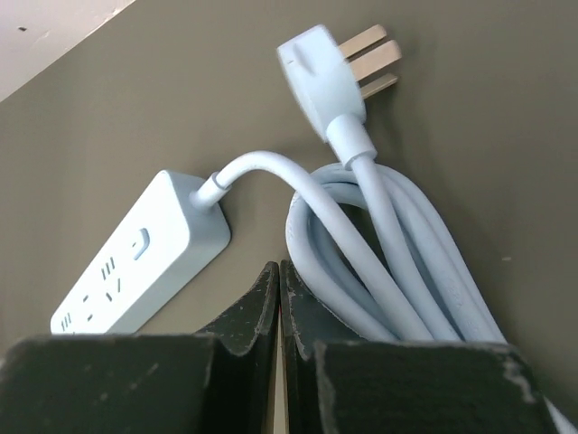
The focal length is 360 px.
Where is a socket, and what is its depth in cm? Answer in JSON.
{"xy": [165, 240], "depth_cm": 16.1}
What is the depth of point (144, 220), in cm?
17.1
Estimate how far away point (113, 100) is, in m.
0.264
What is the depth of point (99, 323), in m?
0.198
